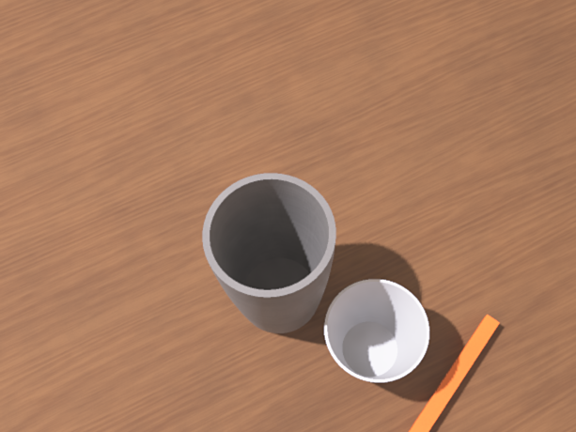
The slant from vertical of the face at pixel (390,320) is 12°.
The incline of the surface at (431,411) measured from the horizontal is 1°.
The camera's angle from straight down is 24°.
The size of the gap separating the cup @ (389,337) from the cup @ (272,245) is 0.8 centimeters.
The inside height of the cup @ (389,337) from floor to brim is 5.7 centimeters.
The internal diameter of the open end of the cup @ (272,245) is 6.8 centimeters.
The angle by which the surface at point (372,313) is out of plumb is 12°.
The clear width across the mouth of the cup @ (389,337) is 6.2 centimeters.
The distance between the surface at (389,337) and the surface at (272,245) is 10.6 centimeters.
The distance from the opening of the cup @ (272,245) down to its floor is 11.5 centimeters.
